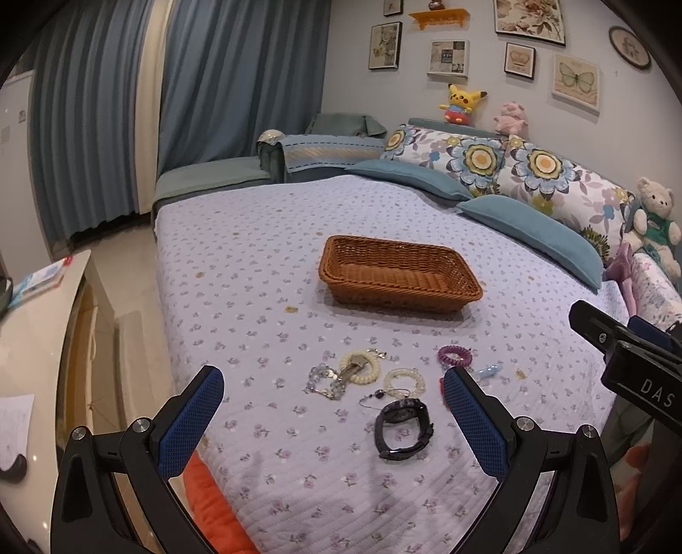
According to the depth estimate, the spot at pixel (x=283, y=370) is 32.4 centimetres from the camera.
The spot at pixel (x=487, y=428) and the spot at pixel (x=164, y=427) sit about 10.8 centimetres from each other.
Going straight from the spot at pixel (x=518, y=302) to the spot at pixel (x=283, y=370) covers 52.0 centimetres.
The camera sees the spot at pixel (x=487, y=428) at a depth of 7.0 centimetres.
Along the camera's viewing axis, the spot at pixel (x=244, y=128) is 195.6 centimetres out.
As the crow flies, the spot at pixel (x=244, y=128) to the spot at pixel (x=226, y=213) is 175.6 centimetres.
